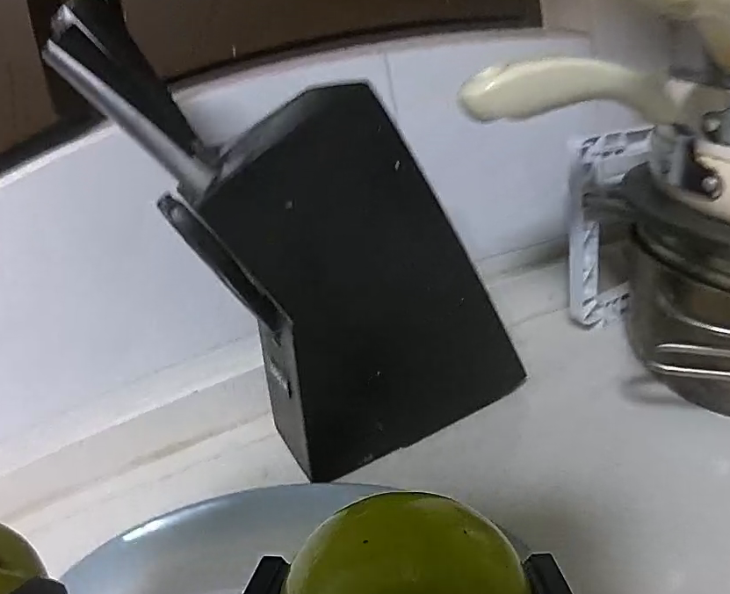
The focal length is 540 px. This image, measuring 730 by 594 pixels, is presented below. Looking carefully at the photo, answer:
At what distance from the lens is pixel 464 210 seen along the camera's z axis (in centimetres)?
42.8

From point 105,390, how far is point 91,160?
0.174 meters

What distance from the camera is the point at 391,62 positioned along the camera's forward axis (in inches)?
14.40

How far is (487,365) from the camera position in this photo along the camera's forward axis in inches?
13.98

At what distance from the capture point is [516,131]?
41.4cm

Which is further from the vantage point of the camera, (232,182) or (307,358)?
(307,358)

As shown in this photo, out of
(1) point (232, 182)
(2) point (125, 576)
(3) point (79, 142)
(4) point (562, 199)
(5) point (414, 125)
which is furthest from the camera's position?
(4) point (562, 199)

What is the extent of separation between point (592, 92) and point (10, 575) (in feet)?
0.991

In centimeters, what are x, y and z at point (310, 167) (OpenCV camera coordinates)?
(-2.7, -6.4, 25.9)

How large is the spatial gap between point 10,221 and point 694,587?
0.469 m

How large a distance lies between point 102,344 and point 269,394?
5.37 inches

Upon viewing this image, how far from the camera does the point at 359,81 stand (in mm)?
260

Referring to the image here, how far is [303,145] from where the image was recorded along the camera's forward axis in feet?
0.834

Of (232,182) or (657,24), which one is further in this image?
(657,24)

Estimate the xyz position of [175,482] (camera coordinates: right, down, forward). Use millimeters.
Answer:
(-143, 131, 366)

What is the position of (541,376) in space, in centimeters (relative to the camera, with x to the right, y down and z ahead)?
(13.4, 5.8, 39.4)

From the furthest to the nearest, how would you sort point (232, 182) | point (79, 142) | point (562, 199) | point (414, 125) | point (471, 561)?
point (562, 199) > point (414, 125) > point (79, 142) > point (232, 182) > point (471, 561)

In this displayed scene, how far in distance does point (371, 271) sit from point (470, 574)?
22.0 centimetres

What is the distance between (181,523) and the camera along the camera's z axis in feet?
0.972

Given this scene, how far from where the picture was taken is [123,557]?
0.282m

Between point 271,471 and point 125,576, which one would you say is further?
point 271,471

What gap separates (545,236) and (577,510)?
25.7cm

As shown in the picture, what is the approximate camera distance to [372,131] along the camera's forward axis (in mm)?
266
